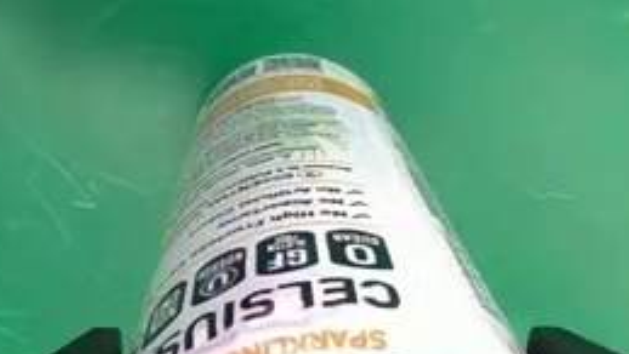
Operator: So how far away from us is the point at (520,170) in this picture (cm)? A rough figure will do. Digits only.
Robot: 24
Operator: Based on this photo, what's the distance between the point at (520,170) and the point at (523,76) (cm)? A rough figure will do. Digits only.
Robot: 3
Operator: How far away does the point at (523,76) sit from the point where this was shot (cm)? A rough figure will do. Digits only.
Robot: 23
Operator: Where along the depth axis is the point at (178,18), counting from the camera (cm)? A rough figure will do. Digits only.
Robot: 22
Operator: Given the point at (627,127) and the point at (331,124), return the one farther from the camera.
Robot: point at (627,127)
